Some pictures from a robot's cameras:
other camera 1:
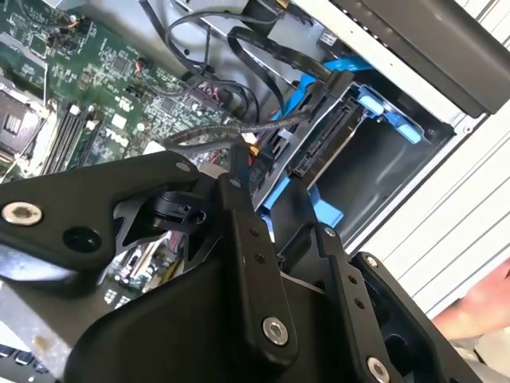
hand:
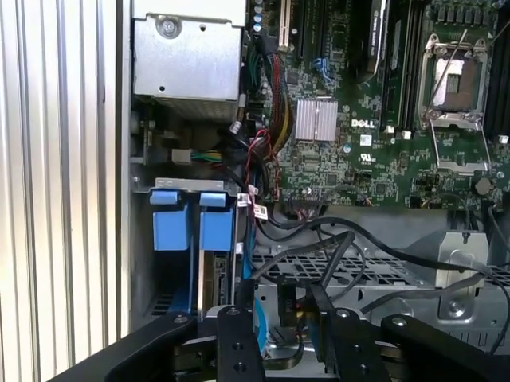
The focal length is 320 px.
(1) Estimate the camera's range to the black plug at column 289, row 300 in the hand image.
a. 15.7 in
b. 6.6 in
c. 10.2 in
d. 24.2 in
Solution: b
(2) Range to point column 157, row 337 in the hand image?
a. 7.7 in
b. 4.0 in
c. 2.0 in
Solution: b
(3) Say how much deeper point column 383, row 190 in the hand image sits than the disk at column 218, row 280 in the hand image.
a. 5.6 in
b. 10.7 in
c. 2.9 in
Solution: a
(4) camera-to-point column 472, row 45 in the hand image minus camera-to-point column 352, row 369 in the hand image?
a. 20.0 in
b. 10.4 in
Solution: b
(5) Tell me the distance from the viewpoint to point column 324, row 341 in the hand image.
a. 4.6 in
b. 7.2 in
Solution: a
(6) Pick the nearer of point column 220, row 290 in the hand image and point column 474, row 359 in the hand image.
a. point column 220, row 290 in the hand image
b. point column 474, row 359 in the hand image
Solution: b
